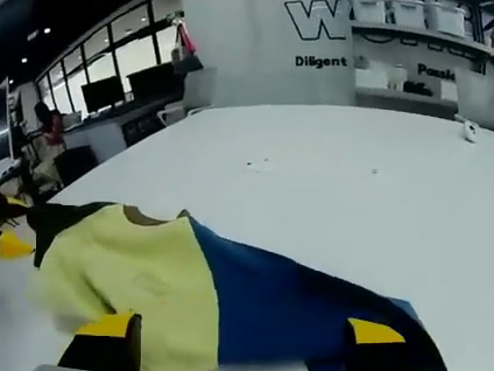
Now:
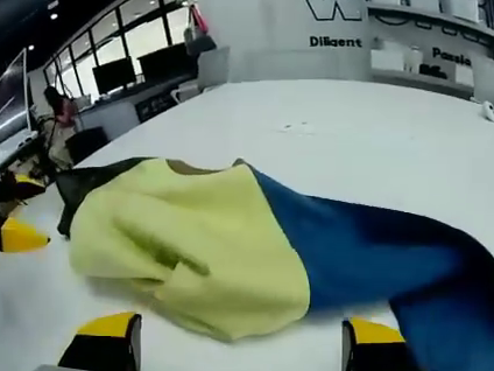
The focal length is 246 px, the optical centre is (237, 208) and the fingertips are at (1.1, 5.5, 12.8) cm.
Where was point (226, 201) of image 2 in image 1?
[166, 252]
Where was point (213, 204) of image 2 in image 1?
[155, 255]
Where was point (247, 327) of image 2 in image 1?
out of view
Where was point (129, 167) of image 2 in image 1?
[94, 211]
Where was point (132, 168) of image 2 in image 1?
[95, 212]
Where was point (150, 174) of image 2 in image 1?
[108, 220]
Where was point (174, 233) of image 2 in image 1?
[118, 281]
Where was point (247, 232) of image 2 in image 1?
[180, 284]
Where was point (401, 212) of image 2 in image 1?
[327, 275]
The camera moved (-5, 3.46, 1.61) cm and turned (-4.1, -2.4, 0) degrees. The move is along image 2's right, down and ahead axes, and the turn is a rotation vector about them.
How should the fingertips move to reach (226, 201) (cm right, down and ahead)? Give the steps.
Match in image 1: (166, 252)
Lens distortion: small
With the camera's turn undone = (166, 252) rotated by (4.1, 2.4, 0) degrees = (178, 234)
Parallax in x = 178 - 226 = -48 px
Pixels from centre = 178 - 237 = -59 px
Depth = (focal length * move right - pixels from centre * move ahead) / parallax = (246 * (-5) - (-59) * 1.61) / (-48) = (-1230 - (-94.99)) / (-48) = -1135.01 / (-48) = 23.6 cm
Right of the camera = (x - centre x) * depth / focal length = (226 - 237) * 23.6 / 246 = -1.1 cm
Down from the camera = (y - centre y) * depth / focal length = (201 - 208) * 23.6 / 246 = -0.7 cm
Offset = (right, down, depth) - fingertips = (-1.1, -0.7, 23.6) - (1.1, 5.5, 12.8) = (-2.2, -6.2, 10.8) cm
Would the fingertips close on that exact spot? no
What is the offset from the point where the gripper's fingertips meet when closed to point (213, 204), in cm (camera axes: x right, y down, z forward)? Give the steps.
Match in image 1: (155, 255)
Lens distortion: too large to triangulate
Estimated depth: about 23.7 cm
Right of the camera = (x - centre x) * depth / focal length = (213 - 237) * 23.7 / 246 = -2.3 cm
Down from the camera = (y - centre y) * depth / focal length = (204 - 208) * 23.7 / 246 = -0.4 cm
Offset = (right, down, depth) - fingertips = (-2.3, -0.4, 23.7) - (1.1, 5.5, 12.8) = (-3.4, -5.9, 10.9) cm
Would the fingertips close on that exact spot? no
